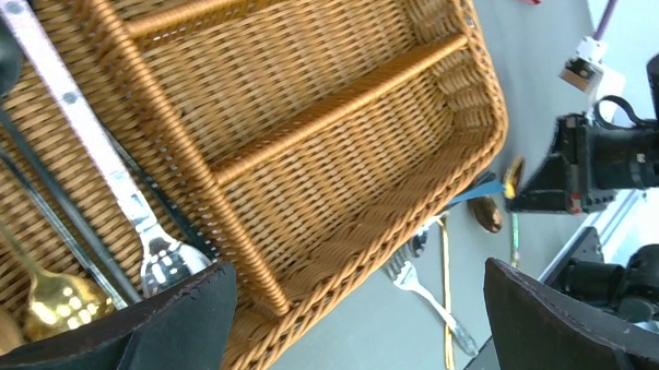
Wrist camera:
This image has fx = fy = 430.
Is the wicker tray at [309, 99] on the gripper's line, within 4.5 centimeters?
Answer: No
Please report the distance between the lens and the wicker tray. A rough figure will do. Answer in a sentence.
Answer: The camera is 33 centimeters from the wicker tray.
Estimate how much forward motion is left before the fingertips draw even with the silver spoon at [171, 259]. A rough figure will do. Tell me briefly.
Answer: 6 centimeters more.
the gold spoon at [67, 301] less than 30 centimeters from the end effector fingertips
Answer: Yes
